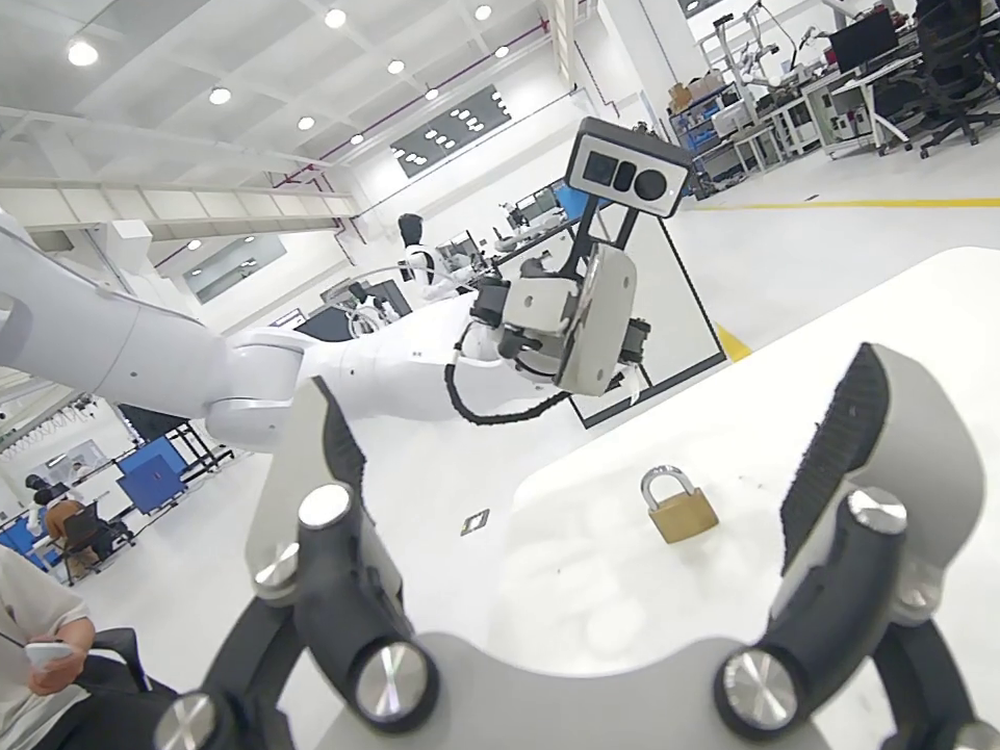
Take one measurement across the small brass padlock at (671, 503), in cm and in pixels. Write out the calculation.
Real size ~ 4.4 cm
Edge pixels: (649, 516), (699, 488)
Size in pixels = sqrt((699 - 649)**2 + (516 - 488)**2) = 57 px
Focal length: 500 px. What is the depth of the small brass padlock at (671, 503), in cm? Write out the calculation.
Distance = focal length * real size / size in pixels = 500 * 4.4 / 57 = 38.6 cm
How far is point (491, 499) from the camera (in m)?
2.351
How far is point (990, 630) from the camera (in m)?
0.208
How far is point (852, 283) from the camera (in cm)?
224.6
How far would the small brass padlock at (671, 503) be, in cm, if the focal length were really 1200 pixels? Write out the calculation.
Distance = focal length * real size / size in pixels = 1200 * 4.4 / 57 = 92.6 cm
